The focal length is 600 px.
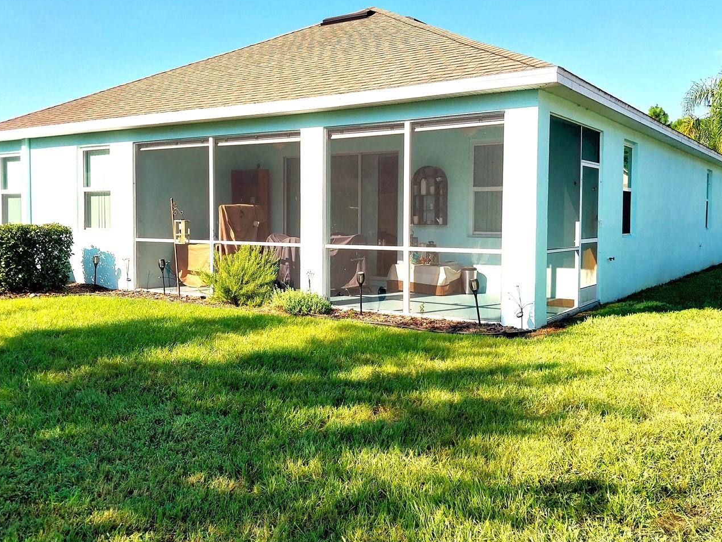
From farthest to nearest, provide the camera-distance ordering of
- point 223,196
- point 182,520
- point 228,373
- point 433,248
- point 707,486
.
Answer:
point 223,196 → point 433,248 → point 228,373 → point 707,486 → point 182,520

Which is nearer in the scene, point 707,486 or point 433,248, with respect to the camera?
point 707,486

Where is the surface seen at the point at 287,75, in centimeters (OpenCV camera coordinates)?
(-115, -304, 918)

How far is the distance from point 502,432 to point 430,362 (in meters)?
1.54

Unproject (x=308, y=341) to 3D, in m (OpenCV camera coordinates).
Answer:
(-0.51, 0.69, 5.84)

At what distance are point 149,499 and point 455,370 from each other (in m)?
2.89

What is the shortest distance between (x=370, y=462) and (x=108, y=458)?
1425mm

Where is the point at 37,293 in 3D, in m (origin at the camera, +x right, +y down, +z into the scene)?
(-4.87, 0.33, 8.77)

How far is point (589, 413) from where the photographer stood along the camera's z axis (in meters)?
4.15

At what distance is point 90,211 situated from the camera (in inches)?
406

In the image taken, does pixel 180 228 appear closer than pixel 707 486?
No

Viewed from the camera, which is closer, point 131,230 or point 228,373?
point 228,373

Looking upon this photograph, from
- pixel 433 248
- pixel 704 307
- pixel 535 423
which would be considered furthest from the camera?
pixel 704 307

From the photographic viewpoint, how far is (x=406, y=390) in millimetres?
4516

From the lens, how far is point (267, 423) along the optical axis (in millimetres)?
3756

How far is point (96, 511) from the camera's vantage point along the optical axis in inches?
106

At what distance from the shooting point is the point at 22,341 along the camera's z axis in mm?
5357

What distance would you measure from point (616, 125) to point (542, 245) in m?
3.55

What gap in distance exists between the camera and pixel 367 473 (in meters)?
3.15

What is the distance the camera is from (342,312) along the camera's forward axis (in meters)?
7.83

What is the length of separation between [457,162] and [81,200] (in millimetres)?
6534

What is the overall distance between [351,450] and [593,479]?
50.0 inches

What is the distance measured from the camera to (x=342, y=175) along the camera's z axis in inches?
443
